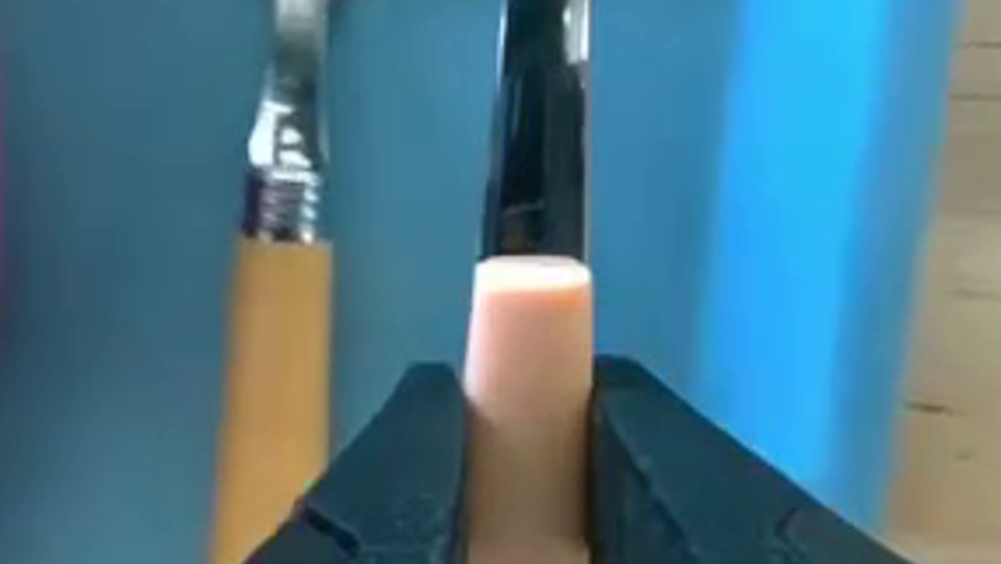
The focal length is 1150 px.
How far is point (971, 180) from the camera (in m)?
0.152
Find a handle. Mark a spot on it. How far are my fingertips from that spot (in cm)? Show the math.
Where the fingertips would meet: pixel (515, 411), depth ≈ 10.9 cm
Handle: pixel (285, 271), depth ≈ 15.8 cm
Ahead = object depth - fingertip depth = 15.8 - 10.9 = 4.9 cm
Right of the fingertips ≈ -2.7 cm
Down from the fingertips ≈ -1.1 cm
Total distance = sqrt(ahead^2 + right^2 + down^2) = sqrt(4.9^2 + (-2.7)^2 + (-1.1)^2) = 5.7 cm
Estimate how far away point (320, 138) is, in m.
0.157
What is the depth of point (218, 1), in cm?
16.0
